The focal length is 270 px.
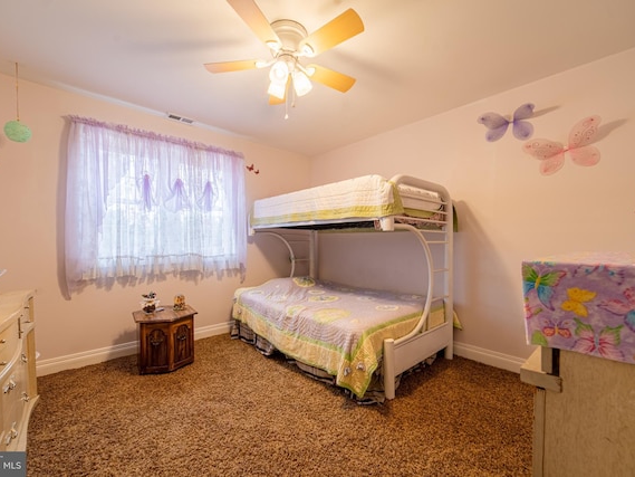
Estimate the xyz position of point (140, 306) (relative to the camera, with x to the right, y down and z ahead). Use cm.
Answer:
(-177, 67, 262)

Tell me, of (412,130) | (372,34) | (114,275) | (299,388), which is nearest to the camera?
(372,34)

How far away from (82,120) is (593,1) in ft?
11.8

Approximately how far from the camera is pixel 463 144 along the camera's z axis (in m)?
2.63

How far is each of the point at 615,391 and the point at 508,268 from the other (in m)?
2.03

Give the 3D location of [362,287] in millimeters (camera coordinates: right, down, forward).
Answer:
(537, 599, 3347)

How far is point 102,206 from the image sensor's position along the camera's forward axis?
234cm

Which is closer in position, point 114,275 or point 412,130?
point 114,275

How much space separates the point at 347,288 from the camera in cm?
318

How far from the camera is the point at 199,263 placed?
296 cm

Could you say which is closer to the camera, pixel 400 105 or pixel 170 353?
pixel 170 353

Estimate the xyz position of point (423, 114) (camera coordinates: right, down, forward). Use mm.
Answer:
(1061, -1252, 2787)

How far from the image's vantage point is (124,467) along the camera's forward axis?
1.28 metres

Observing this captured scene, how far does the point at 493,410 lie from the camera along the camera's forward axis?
1777 millimetres

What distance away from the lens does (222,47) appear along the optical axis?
1.79m

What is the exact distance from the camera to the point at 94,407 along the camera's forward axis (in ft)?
5.67

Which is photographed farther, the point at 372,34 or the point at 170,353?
the point at 170,353

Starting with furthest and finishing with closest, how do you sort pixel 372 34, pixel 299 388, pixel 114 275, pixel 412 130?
1. pixel 412 130
2. pixel 114 275
3. pixel 299 388
4. pixel 372 34

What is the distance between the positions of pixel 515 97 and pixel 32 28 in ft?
11.4

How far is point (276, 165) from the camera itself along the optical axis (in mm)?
3734

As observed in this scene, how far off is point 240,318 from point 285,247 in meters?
1.25

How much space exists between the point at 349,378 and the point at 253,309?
129 cm

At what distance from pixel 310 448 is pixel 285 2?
238 cm
